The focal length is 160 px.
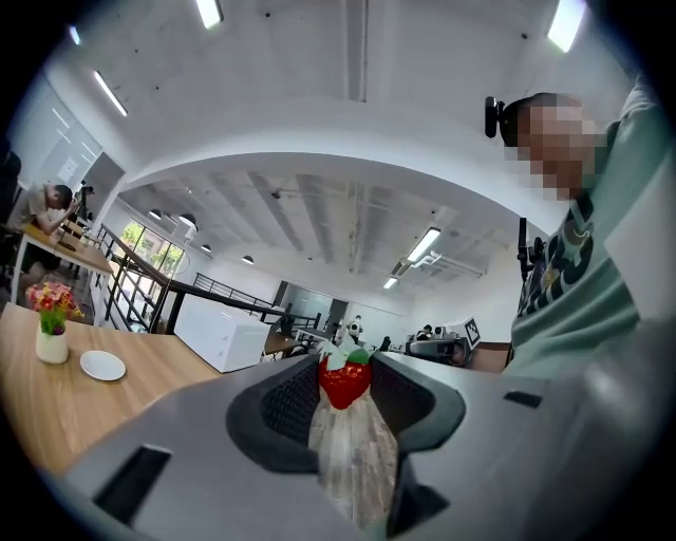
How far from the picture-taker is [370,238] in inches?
162.00

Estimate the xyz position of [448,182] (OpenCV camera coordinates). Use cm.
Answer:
(69.5, -60.2, 83.7)

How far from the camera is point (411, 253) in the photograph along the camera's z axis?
304.6 centimetres

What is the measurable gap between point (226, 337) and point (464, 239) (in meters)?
3.56

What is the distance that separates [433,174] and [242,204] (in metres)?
5.54

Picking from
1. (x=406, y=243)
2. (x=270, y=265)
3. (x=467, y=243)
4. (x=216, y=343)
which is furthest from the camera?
(x=270, y=265)

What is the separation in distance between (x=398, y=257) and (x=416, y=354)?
4.48 meters

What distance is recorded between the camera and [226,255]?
6095mm

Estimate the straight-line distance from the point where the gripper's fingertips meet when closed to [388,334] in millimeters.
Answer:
5834

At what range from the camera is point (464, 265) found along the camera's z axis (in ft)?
8.98

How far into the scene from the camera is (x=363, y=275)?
232.01 inches

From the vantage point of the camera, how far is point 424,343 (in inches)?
10.99

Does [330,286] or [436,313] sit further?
[330,286]

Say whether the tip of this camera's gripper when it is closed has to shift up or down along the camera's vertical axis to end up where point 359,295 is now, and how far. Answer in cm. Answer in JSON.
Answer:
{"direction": "down", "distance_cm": 71.5}

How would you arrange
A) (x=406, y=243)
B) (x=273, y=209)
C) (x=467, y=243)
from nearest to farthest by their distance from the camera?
(x=467, y=243) < (x=406, y=243) < (x=273, y=209)

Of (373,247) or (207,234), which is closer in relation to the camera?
(373,247)

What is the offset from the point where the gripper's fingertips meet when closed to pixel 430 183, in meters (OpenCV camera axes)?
(0.592, -0.672, 0.799)

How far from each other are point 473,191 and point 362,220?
2.70 metres

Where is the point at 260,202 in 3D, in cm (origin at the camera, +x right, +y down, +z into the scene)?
(-242.1, -214.8, 419.1)

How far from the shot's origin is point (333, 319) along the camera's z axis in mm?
5571

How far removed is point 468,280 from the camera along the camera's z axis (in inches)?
120.58

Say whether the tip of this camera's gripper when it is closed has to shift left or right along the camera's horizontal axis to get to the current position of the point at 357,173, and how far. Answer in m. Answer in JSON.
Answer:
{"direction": "right", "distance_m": 0.107}

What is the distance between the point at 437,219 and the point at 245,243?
7.09m

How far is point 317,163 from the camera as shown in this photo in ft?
3.37

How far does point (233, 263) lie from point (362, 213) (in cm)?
587.8

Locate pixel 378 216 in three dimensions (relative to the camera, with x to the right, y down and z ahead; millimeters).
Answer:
(783, -1239, 3210)

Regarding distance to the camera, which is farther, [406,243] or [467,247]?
[406,243]
